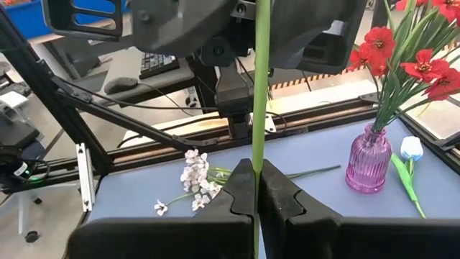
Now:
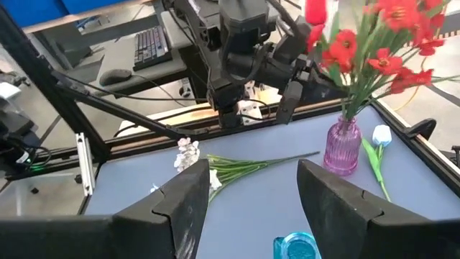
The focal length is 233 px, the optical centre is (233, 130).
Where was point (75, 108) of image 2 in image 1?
[76, 117]
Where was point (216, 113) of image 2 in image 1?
[225, 123]
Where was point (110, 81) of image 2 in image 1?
[115, 89]
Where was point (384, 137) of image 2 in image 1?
[414, 150]
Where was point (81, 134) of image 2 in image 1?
[82, 144]
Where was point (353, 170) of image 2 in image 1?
[380, 187]
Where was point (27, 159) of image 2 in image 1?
[25, 170]
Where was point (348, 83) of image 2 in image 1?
[380, 89]
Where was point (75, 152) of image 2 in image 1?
[76, 164]
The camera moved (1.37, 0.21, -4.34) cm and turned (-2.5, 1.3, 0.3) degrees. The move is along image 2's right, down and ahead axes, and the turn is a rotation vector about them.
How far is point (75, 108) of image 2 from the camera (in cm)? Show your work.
Same point in image 1: (76, 117)
Lens distortion: small
Corrected for the turn = (76, 117) rotated by (2.5, -1.3, -0.3) degrees = (68, 107)
Shift in x = 68 - 75 = -7 px, too small to triangulate
Depth ~ 52.8 cm
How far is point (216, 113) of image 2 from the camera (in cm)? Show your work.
Same point in image 1: (225, 123)
Lens distortion: small
Corrected for the turn = (225, 123) rotated by (2.5, -1.3, -0.3) degrees = (220, 113)
Shift in x = 220 - 216 = 4 px, too small to triangulate
Depth ~ 68.9 cm
